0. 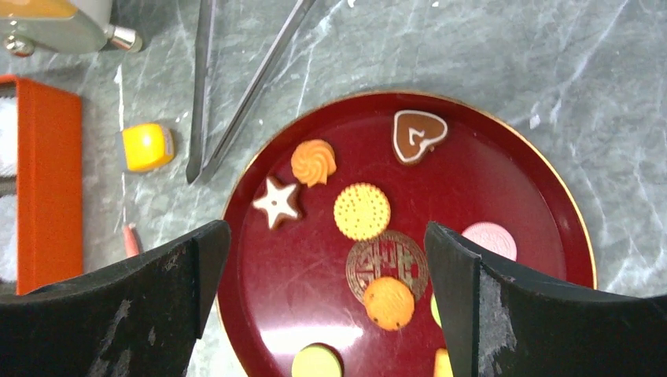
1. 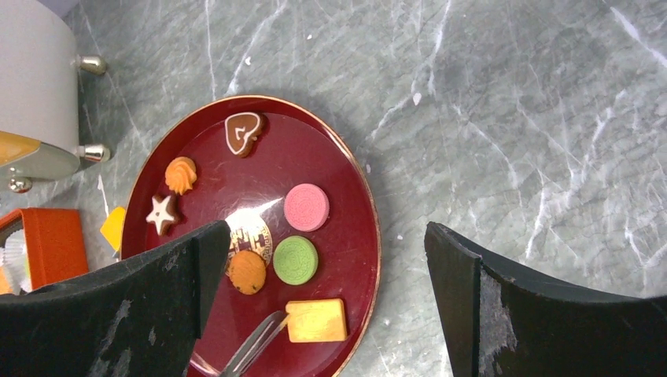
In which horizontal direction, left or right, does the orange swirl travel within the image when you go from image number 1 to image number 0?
Right
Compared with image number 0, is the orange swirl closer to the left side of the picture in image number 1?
Yes
